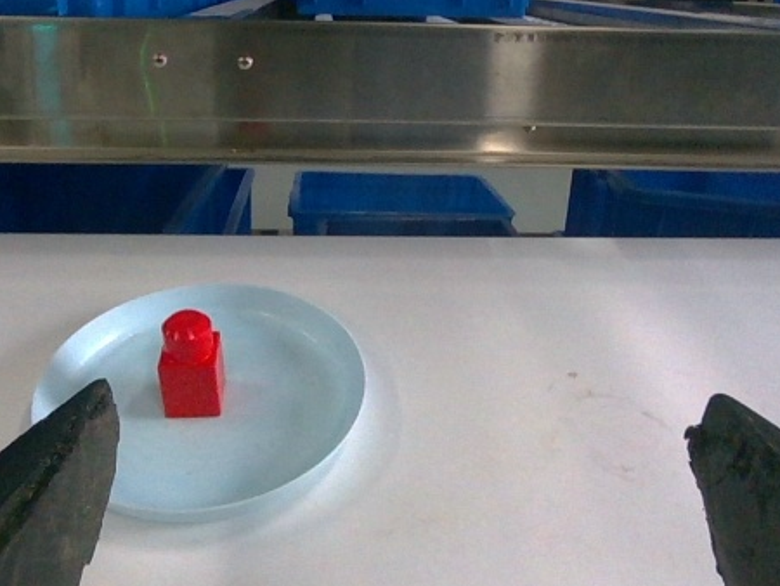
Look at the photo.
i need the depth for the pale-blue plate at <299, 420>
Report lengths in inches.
15.1
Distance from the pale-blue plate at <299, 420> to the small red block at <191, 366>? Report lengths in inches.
2.7
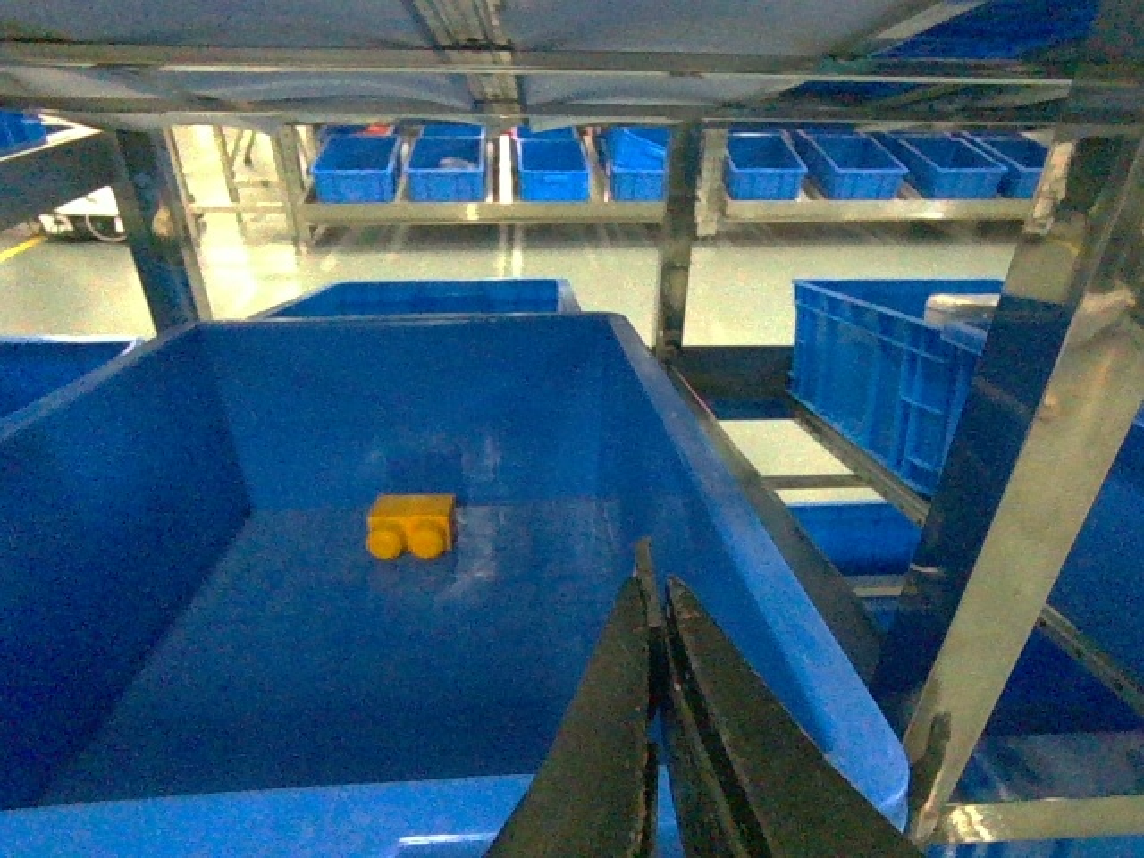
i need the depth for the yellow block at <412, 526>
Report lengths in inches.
21.9
